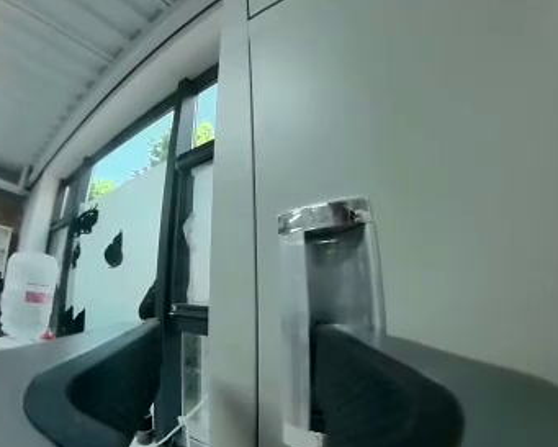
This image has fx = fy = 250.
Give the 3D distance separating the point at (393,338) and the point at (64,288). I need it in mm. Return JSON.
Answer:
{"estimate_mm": 2913}
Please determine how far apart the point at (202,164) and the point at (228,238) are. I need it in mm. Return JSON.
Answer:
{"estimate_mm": 1239}
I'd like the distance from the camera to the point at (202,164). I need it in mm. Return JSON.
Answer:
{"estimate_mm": 1263}
